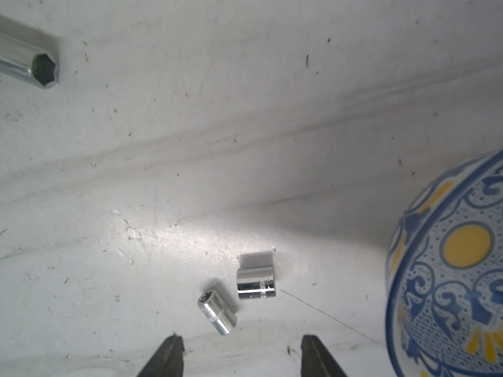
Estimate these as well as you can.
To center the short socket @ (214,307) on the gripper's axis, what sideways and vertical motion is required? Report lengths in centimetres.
It's 1.9 centimetres left and 2.6 centimetres down.
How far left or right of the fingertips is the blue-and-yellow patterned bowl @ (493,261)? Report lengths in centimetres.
12.7 centimetres right, roughly.
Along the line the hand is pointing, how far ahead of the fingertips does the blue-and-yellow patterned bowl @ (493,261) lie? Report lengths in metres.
0.039 metres in the pointing direction.
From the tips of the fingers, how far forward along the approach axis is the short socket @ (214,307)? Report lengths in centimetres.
4.4 centimetres more.
